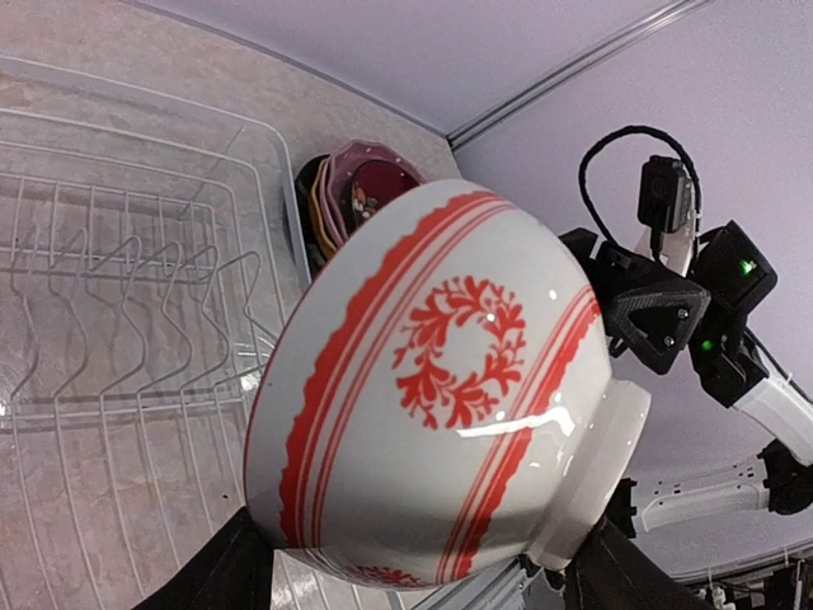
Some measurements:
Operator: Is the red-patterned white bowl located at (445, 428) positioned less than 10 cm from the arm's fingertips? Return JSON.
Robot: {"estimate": true}
